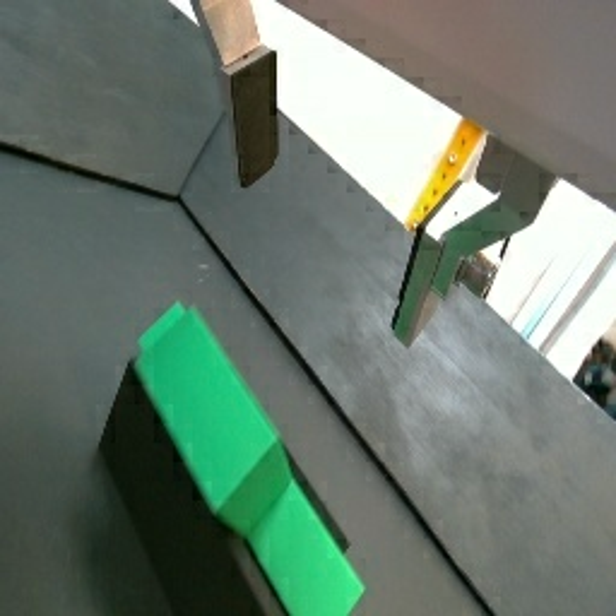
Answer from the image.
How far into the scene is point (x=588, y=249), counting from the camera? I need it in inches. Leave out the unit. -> 17.2
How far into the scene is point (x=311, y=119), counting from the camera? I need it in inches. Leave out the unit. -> 25.4
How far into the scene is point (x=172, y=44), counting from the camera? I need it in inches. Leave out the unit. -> 19.9
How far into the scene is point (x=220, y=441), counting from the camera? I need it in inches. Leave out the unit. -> 5.7
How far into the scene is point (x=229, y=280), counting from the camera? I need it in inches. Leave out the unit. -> 17.9
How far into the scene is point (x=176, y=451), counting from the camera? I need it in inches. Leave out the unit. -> 6.9
